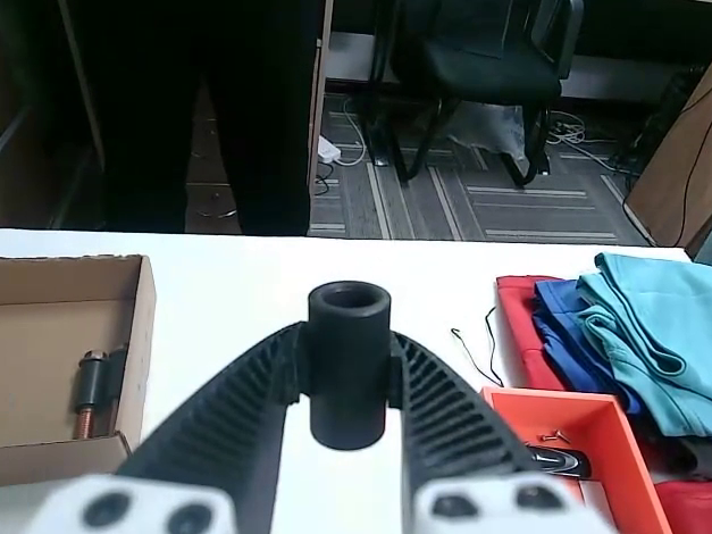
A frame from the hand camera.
The depth gap between the black sleeve at (x=349, y=363) and the farther pixel (x=125, y=302) is 0.31 m.
Looking through the camera, pixel (x=367, y=243) is about 0.53 m away.
The range from the camera to pixel (x=86, y=494) is 0.07 m.
The distance between the camera and pixel (x=119, y=281) comes out to 0.42 m.
From the lens, pixel (x=670, y=47) is about 2.23 m away.
